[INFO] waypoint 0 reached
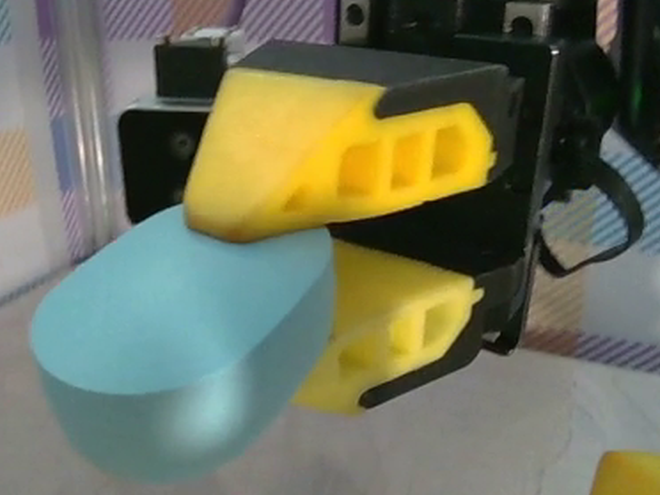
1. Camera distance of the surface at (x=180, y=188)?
It's 21.6 cm away.
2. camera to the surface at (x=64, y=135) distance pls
79.5 cm, roughly.
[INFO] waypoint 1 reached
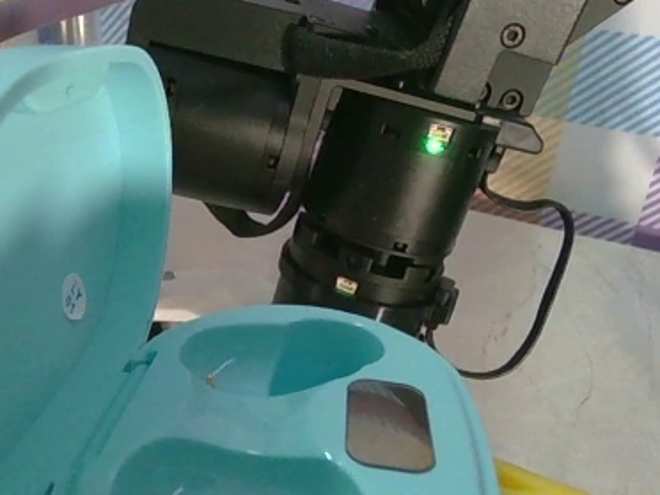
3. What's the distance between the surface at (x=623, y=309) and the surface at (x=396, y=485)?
Just about 50.6 cm.
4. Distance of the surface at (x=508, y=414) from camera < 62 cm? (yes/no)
Yes
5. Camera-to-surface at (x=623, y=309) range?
I'd say 53.7 cm.
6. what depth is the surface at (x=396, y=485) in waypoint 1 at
The surface at (x=396, y=485) in waypoint 1 sits about 7.8 cm away.
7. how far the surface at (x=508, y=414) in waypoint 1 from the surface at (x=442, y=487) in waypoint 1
roughly 36.3 cm
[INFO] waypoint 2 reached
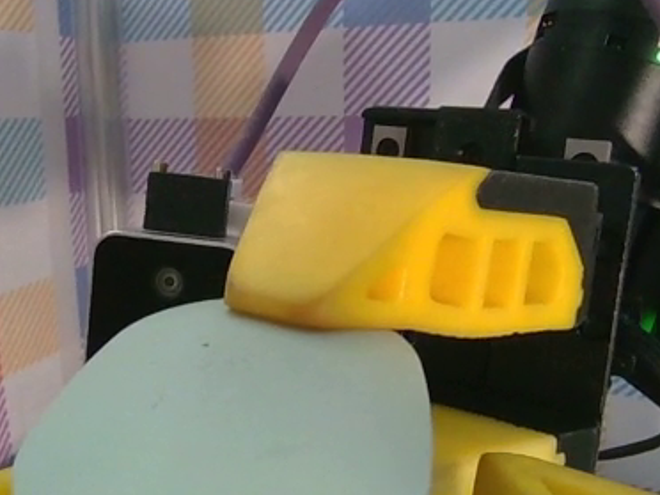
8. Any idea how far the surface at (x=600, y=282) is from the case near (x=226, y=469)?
They're about 10.6 cm apart.
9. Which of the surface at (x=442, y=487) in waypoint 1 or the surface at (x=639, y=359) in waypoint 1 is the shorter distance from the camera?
Should be the surface at (x=442, y=487) in waypoint 1.
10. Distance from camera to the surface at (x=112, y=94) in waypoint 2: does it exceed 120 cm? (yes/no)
No
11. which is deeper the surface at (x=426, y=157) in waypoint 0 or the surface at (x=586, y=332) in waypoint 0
That would be the surface at (x=586, y=332) in waypoint 0.
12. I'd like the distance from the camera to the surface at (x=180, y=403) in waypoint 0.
9.8 cm or so.
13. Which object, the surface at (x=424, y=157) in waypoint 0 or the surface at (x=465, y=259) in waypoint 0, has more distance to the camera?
The more distant is the surface at (x=465, y=259) in waypoint 0.
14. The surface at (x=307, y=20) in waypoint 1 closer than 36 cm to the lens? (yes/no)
Yes
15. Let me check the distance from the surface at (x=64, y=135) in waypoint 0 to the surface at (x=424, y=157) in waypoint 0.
It's about 74.3 cm.
